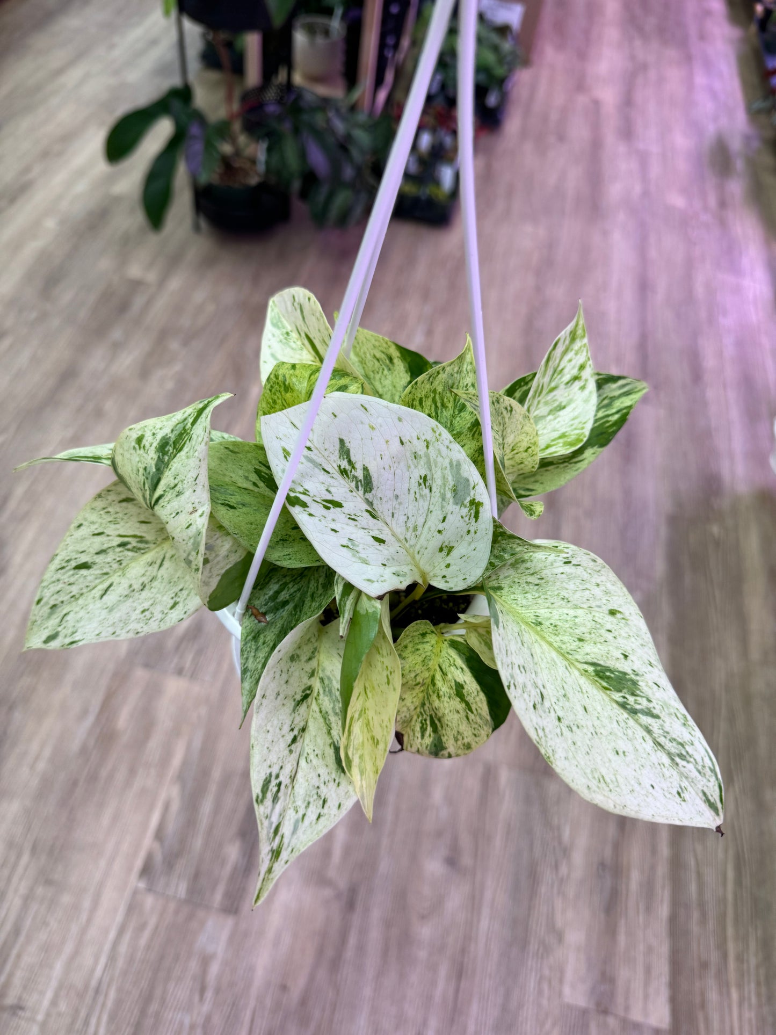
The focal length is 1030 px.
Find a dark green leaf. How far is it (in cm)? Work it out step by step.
Position in the image: (280, 617)
Edge pixels: (242, 716), (310, 568)
Size in the image = √((310 − 242)² + (716 − 568)²) = 163 px
Physical size ≈ 9.3 cm
Depth = focal length × physical size / size in the image = 1030 × 9.3 / 163 = 58.8 cm
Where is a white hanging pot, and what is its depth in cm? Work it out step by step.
Position in the image: (317, 48)
Edge pixels: (313, 14), (320, 81)
Size in the image = √((320 − 313)² + (81 − 14)²) = 67 px
Physical size ≈ 10.8 cm
Depth = focal length × physical size / size in the image = 1030 × 10.8 / 67 = 166.0 cm
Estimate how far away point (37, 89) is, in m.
1.71
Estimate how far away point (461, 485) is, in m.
0.51
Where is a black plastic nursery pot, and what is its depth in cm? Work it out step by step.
Position in the image: (242, 207)
Edge pixels: (197, 204), (290, 209)
Size in the image = √((290 − 197)² + (209 − 204)²) = 93 px
Physical size ≈ 13.4 cm
Depth = focal length × physical size / size in the image = 1030 × 13.4 / 93 = 148.4 cm
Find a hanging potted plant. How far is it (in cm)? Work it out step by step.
Position in the image: (387, 579)
Edge pixels: (25, 465), (718, 770)
Size in the image = √((718 − 25)² + (770 − 465)²) = 757 px
Physical size ≈ 40.7 cm
Depth = focal length × physical size / size in the image = 1030 × 40.7 / 757 = 55.4 cm
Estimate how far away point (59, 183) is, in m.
1.54
